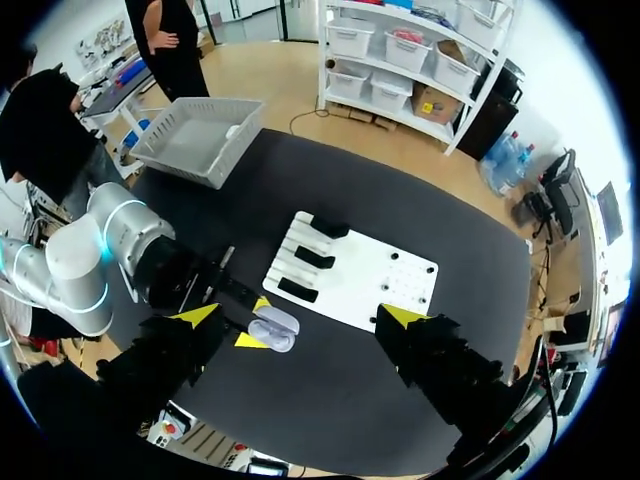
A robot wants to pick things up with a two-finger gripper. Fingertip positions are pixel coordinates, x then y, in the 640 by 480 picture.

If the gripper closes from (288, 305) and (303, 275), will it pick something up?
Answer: Yes

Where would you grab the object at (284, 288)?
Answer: [[293, 302], [303, 280]]

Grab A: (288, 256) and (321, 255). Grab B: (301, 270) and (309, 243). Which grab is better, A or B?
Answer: B

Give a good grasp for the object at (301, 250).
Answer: [[309, 271], [319, 249]]

